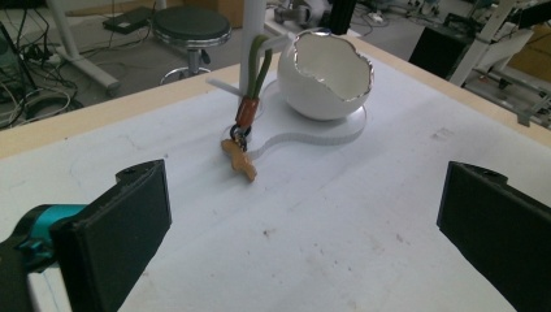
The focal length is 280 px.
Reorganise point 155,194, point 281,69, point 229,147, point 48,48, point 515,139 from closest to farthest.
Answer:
1. point 155,194
2. point 229,147
3. point 281,69
4. point 515,139
5. point 48,48

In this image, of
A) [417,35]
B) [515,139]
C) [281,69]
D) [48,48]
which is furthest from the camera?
[417,35]

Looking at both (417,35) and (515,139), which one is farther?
(417,35)

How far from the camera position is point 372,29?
2846mm

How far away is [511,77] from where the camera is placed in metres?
2.19

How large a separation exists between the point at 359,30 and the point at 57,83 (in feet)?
8.13

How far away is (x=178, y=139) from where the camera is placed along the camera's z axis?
364 mm

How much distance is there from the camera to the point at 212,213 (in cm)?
29.4

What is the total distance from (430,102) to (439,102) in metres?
0.02

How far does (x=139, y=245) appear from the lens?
70 millimetres

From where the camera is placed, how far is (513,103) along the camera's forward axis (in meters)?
2.06

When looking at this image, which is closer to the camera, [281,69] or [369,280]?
[369,280]

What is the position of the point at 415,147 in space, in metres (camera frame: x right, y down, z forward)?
(0.211, -0.013, 0.425)

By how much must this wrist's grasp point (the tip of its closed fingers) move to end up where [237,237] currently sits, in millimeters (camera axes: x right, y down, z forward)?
(-48, 73, 165)

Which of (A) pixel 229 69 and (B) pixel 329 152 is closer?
(B) pixel 329 152

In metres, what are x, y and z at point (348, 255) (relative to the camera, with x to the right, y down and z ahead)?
(0.073, 0.099, 0.282)

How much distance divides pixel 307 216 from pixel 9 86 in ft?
5.26

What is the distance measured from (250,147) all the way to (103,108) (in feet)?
0.78

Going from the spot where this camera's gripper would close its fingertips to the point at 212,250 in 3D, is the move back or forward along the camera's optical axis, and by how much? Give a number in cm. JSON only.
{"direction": "forward", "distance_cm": 15.2}

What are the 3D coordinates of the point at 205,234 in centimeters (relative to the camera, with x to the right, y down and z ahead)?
(-6.8, 7.7, 27.6)

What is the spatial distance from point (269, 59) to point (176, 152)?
0.540ft

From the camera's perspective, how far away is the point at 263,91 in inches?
17.75

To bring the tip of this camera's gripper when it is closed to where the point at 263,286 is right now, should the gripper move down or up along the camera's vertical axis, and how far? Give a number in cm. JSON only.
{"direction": "down", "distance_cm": 10.8}

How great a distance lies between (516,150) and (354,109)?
304mm

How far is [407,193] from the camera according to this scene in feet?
1.16

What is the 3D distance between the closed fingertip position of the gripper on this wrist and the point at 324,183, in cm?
23.9

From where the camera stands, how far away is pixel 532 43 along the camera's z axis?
242.1cm
